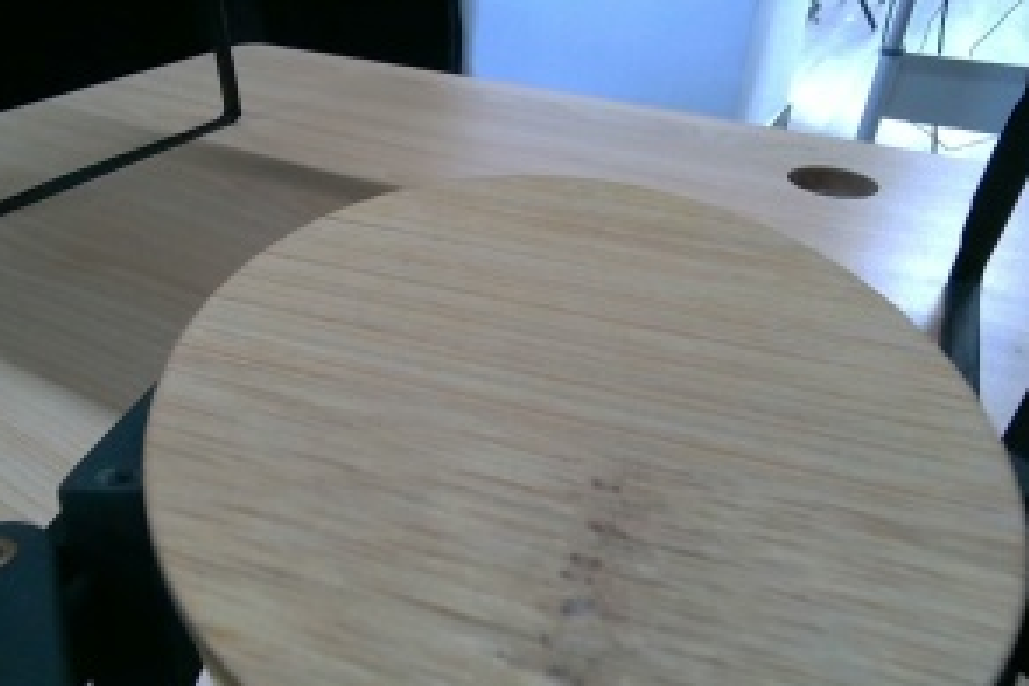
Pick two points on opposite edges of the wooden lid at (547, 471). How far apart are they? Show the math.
Physical size ≈ 7.5 cm
Edge pixels: (148, 474), (1006, 468)
Size in pixels = √((1006 − 148)² + (474 − 468)²) = 858 px
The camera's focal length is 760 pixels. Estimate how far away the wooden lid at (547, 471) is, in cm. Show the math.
Distance = focal length × physical size / size in pixels = 760 × 7.5 / 858 = 6.6 cm
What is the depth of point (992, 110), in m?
1.596
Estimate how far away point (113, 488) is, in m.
0.075
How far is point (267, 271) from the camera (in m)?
0.084
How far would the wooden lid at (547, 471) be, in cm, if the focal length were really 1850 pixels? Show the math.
Distance = focal length × physical size / size in pixels = 1850 × 7.5 / 858 = 16.2 cm
